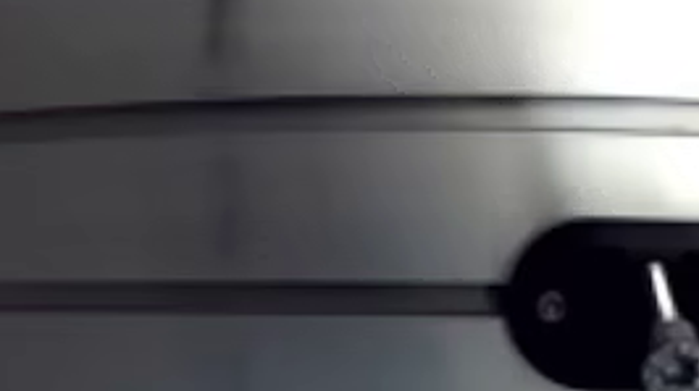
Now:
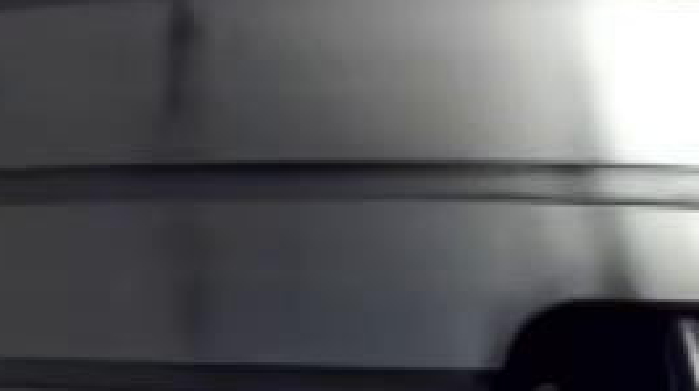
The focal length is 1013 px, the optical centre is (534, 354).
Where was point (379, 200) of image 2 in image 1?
[400, 131]
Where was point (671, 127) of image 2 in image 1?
[661, 63]
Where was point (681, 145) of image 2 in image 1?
[671, 79]
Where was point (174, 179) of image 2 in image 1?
[213, 116]
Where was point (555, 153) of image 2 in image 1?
[558, 88]
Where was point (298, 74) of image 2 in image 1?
[327, 19]
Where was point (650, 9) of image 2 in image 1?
out of view
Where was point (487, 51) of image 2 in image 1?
out of view
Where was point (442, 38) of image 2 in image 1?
out of view
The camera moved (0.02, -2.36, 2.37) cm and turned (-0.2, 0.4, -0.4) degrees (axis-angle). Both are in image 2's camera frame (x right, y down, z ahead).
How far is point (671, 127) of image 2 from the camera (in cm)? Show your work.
Same point in image 1: (661, 63)
Lens distortion: too large to triangulate
Estimated depth: about 23.1 cm
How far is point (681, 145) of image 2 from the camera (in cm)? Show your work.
Same point in image 1: (671, 79)
Lens distortion: too large to triangulate
Estimated depth: about 23.2 cm
